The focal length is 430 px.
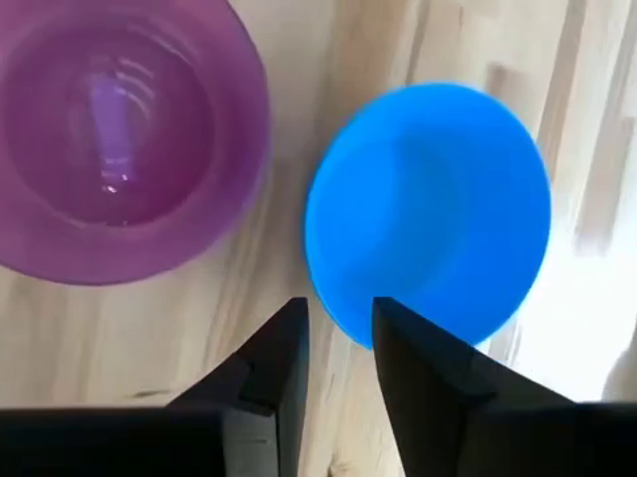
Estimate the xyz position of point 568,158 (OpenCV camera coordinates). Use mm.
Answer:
(151, -49, 262)

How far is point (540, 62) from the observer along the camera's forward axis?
0.25 m

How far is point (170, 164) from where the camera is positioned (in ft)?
0.63

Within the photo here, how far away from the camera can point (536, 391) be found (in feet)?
0.20

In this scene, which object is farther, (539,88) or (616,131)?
(616,131)

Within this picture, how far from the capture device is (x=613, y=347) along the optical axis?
299 millimetres

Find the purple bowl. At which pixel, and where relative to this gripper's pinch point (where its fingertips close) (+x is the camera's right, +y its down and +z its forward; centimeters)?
[72, 133], offset (-11.2, -6.4, 6.9)

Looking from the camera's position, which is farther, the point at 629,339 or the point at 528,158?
the point at 629,339

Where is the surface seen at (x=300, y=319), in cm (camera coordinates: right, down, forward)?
(-0.4, 1.7, 8.8)

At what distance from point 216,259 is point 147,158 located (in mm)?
56

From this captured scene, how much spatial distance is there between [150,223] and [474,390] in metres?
0.17

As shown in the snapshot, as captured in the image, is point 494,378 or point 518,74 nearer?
point 494,378

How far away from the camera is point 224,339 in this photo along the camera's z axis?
8.37 inches

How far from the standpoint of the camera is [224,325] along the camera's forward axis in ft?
0.69

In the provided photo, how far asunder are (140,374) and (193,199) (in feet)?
0.29

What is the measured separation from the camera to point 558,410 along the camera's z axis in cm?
4.1

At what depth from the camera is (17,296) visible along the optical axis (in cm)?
18.1

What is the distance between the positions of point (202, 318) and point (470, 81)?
0.19m
